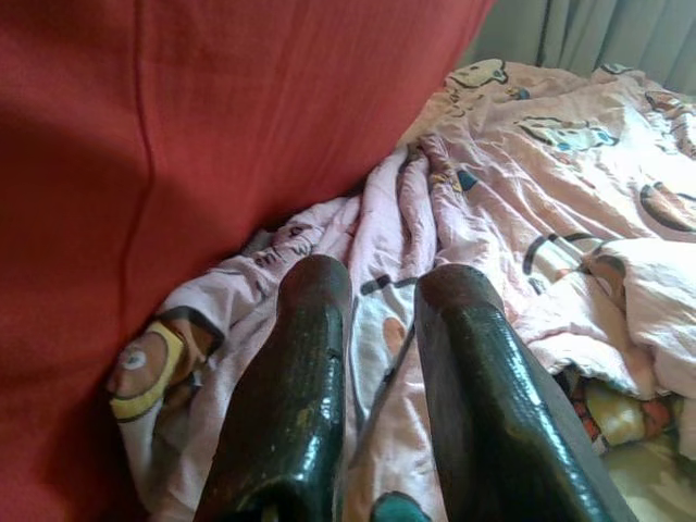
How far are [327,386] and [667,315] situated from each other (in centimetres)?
42.7

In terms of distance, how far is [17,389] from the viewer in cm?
19.5

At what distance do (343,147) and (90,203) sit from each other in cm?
30.5

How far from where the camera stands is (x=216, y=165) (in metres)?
0.227

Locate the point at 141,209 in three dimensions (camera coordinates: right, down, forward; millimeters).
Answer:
(-90, -23, 192)

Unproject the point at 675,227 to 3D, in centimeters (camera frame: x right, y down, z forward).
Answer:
(46.3, -4.7, 60.4)

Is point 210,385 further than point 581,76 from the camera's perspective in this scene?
No

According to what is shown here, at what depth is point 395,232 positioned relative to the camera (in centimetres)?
46.9

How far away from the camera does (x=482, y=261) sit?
48.0cm

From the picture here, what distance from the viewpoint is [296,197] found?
447 mm

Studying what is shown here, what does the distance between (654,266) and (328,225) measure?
12.58 inches

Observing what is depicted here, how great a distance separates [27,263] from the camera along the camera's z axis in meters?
0.157

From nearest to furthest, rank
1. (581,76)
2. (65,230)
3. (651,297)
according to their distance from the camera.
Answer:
(65,230)
(651,297)
(581,76)

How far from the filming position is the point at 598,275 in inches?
17.87

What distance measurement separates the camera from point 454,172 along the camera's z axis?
66.9 centimetres

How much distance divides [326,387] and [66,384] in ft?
0.730

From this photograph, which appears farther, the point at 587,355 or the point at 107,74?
the point at 587,355

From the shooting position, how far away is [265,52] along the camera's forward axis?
210mm

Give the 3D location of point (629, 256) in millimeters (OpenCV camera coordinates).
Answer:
(283, -5, 432)

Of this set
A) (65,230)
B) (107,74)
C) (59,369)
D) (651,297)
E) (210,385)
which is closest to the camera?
(107,74)

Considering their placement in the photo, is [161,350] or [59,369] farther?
[161,350]

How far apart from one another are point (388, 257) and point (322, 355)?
36.8 cm

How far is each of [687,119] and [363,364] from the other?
1.007 metres
